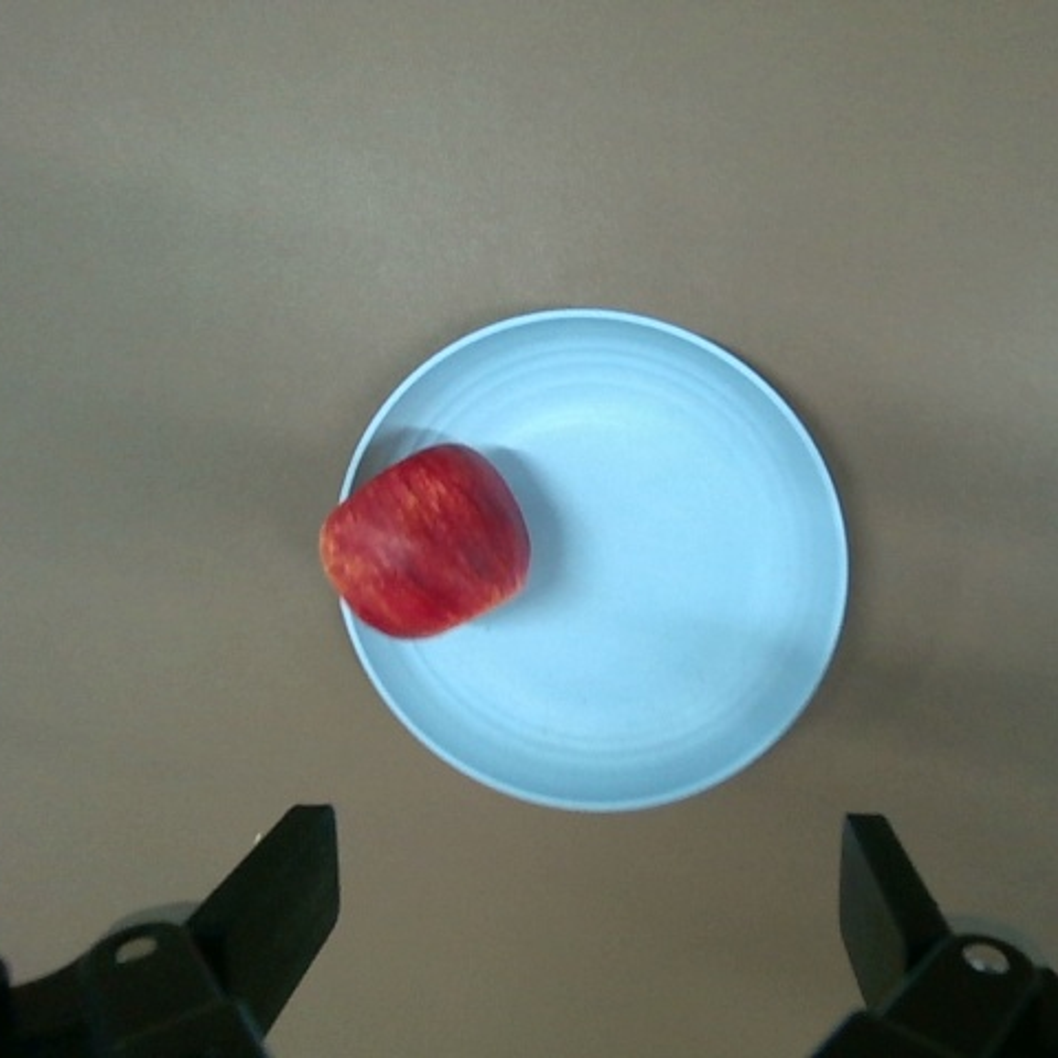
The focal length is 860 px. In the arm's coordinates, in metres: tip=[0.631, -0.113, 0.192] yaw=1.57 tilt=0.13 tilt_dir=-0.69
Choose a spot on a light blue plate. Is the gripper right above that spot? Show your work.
Light blue plate: pixel (664, 644)
Where the gripper would land: (656, 604)
Gap right in the image: about 0.003 m
Gap up in the image: about -0.017 m
Image right, in the arm's axes = (cos(yaw), sin(yaw)) = (cos(1.57), sin(1.57)) = (0.001, 1.000)
Image up, in the arm's axes = (-sin(yaw), cos(yaw)) = (-1.000, 0.001)
Move = gap right * image right + gap up * image up = 0.003 * (0.001, 1.000) + (-0.017) * (-1.000, 0.001) = (0.017, 0.003) m
Goal = tip + move = (0.631, -0.113) + (0.017, 0.003) = (0.648, -0.110) m
Distance to move = sqrt(0.017^2 + 0.003^2) = 0.017 m
Lined up (within 0.02 m)? 0.017 < 0.02, so yes
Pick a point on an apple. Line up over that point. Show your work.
Apple: pixel (424, 549)
Where the gripper would land: (656, 604)
Gap right in the image: about -0.074 m
Gap up in the image: about 0.036 m
Image right, in the arm's axes = (cos(yaw), sin(yaw)) = (cos(1.57), sin(1.57)) = (0.001, 1.000)
Image up, in the arm's axes = (-sin(yaw), cos(yaw)) = (-1.000, 0.001)
Move = gap right * image right + gap up * image up = -0.074 * (0.001, 1.000) + 0.036 * (-1.000, 0.001) = (-0.036, -0.074) m
Goal = tip + move = (0.631, -0.113) + (-0.036, -0.074) = (0.595, -0.187) m
Distance to move = sqrt((-0.036)^2 + (-0.074)^2) = 0.082 m
Already lined up (within 0.02 m)? 0.082 >= 0.02, so no
